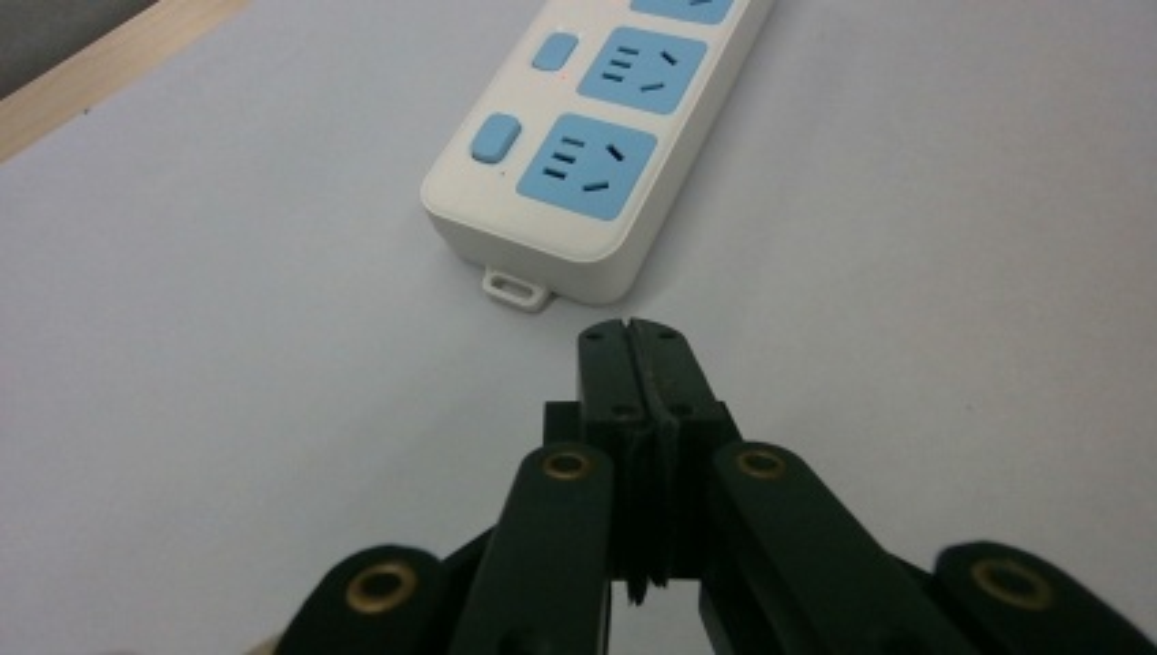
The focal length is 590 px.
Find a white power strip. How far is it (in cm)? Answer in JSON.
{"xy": [604, 151], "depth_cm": 18.2}
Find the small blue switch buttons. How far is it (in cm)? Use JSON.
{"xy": [498, 137], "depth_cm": 18.9}
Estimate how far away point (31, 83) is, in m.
0.349
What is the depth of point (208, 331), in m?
0.216
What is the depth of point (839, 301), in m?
0.182
